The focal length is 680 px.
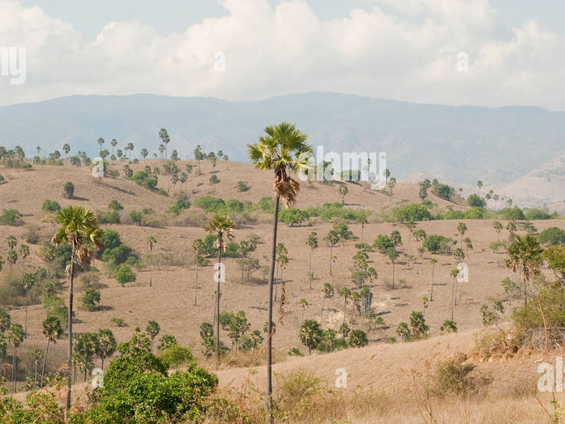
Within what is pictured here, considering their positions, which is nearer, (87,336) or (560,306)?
(560,306)

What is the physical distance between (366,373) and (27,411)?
2649 cm

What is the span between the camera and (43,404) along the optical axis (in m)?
9.78

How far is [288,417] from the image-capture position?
12.4 metres

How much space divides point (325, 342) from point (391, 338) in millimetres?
8464

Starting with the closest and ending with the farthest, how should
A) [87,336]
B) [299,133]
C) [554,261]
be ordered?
1. [299,133]
2. [554,261]
3. [87,336]

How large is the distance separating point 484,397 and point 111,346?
197 ft

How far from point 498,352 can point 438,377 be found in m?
5.82

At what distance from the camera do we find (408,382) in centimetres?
3011

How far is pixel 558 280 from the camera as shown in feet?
121

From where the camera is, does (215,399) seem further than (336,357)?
No

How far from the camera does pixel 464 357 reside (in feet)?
100

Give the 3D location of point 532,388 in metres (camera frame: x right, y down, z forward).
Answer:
(8.93, 6.32, 23.62)

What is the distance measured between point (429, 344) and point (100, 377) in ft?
58.9

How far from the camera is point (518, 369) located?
1137 inches

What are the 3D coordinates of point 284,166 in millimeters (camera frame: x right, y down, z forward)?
(129, -1747, 26092)

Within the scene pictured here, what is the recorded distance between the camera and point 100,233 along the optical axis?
40.0 meters

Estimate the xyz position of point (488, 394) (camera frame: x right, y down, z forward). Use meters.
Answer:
(7.62, 6.74, 24.56)

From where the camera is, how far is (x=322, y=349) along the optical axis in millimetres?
70914

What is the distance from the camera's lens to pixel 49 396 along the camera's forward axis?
9.76m

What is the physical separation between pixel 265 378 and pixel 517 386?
12.8 meters

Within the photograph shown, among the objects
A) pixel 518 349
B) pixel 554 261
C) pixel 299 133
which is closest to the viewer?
pixel 299 133

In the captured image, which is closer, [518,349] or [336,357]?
[518,349]
